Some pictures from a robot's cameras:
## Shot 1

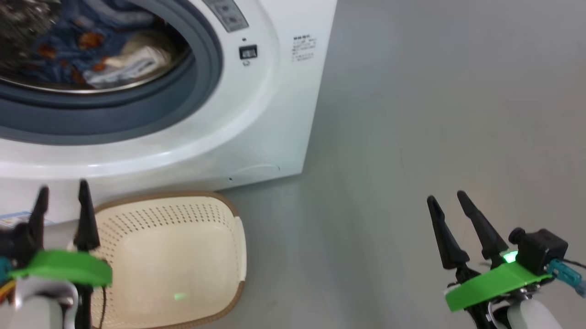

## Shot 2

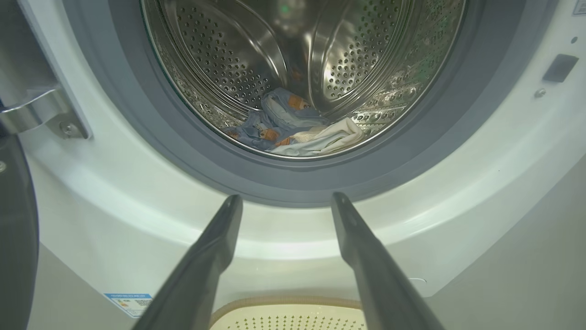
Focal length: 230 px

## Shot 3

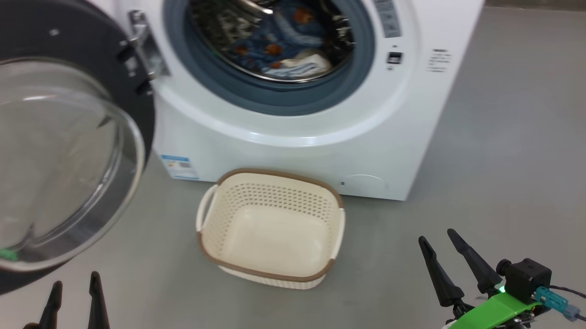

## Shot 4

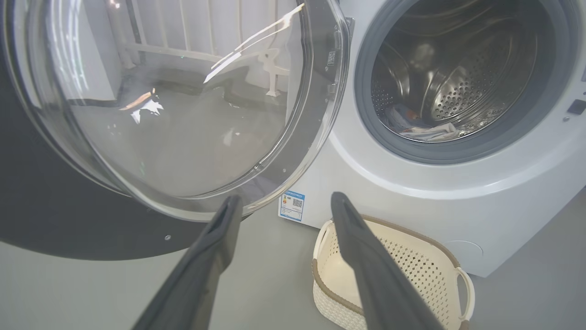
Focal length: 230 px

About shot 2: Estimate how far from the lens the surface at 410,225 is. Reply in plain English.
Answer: Roughly 10.7 in from the viewpoint.
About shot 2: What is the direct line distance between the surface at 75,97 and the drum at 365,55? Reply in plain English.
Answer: It comes to 18.3 in.
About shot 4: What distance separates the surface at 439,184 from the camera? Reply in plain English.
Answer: 18.3 in.
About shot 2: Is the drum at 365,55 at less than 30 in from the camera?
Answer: yes
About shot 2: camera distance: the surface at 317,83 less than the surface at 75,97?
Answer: no
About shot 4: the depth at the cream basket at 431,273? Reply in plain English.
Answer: It's about 19.4 in away.
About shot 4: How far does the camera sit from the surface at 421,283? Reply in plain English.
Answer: Approximately 20.0 in.
